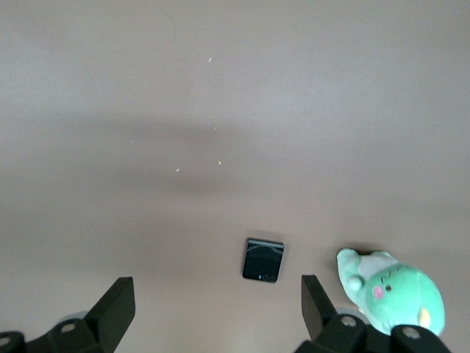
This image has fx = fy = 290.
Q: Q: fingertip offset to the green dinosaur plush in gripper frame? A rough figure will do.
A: right 24 centimetres, down 13 centimetres, forward 22 centimetres
